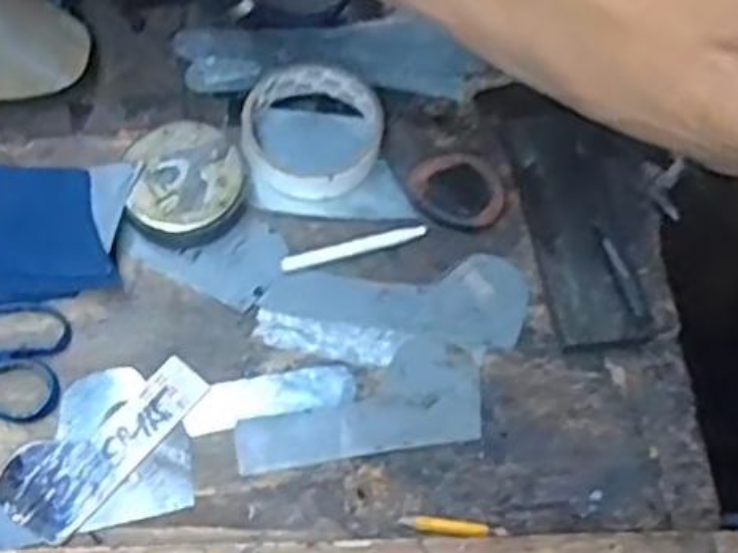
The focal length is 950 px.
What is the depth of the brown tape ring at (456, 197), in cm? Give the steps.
Edges: (405, 191), (505, 191)
Physical size across the view ~ 6.1 cm
Apparent size = 505 - 405 = 100 px
Depth = focal length * physical size / apparent size = 950 * 6.1 / 100 = 58.0 cm
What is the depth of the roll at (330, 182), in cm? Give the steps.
Edges: (240, 131), (384, 131)
Physical size across the view ~ 8.9 cm
Apparent size = 384 - 240 = 144 px
Depth = focal length * physical size / apparent size = 950 * 8.9 / 144 = 58.7 cm
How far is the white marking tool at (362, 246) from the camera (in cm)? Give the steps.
Edges: (280, 267), (427, 230)
Physical size across the view ~ 9.1 cm
Apparent size = sqrt((427 - 280)**2 + (267 - 230)**2) = 152 px
Depth = focal length * physical size / apparent size = 950 * 9.1 / 152 = 56.9 cm
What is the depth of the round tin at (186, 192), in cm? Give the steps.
Edges: (186, 121), (186, 247)
Physical size across the view ~ 7.6 cm
Apparent size = 247 - 121 = 126 px
Depth = focal length * physical size / apparent size = 950 * 7.6 / 126 = 57.3 cm
